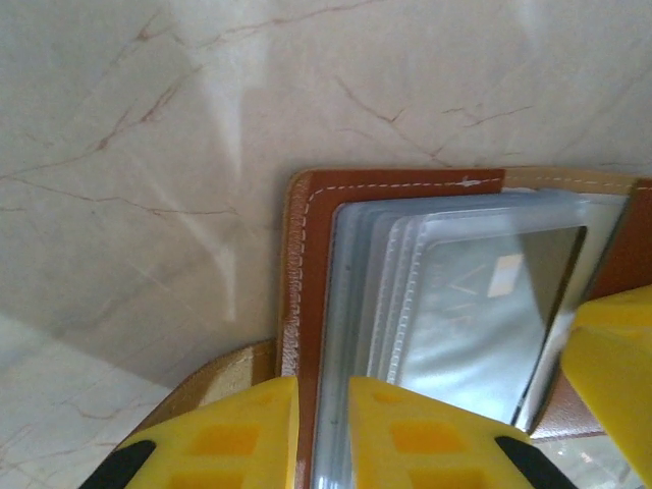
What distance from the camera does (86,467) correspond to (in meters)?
0.090

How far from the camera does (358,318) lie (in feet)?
0.297

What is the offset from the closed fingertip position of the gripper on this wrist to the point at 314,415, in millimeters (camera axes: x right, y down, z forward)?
(-2, 8, 9)

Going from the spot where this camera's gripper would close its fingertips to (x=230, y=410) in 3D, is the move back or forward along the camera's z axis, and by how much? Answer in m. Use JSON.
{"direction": "back", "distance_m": 0.020}

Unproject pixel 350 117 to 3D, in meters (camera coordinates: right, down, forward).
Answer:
(0.006, -0.026, 0.082)

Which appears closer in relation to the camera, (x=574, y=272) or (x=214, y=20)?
(x=214, y=20)

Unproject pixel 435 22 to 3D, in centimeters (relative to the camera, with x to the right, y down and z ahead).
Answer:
(2.4, -4.6, 8.1)

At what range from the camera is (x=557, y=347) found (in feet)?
0.400

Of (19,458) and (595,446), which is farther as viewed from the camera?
(595,446)

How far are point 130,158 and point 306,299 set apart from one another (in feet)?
0.146

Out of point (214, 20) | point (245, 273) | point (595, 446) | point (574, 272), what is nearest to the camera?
point (214, 20)

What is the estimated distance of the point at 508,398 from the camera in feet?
0.400

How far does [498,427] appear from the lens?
6.5 centimetres

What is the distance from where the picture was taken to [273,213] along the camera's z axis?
0.274 feet

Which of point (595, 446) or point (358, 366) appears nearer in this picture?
point (358, 366)

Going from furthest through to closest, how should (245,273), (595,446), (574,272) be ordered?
(595,446)
(574,272)
(245,273)

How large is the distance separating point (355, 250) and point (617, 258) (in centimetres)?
9.6

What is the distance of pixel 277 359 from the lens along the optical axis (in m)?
0.093

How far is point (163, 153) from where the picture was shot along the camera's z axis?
7.1 cm

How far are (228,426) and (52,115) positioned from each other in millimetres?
59

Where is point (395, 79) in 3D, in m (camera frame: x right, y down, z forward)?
(0.016, -0.034, 0.082)

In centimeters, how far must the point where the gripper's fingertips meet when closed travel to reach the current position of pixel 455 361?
3.8

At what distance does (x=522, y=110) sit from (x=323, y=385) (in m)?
0.084

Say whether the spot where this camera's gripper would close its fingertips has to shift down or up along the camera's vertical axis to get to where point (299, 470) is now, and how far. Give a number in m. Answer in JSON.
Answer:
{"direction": "down", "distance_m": 0.026}

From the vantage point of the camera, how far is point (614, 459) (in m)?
0.229

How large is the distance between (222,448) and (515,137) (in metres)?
0.098

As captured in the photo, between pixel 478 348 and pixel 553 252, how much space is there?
0.033 metres
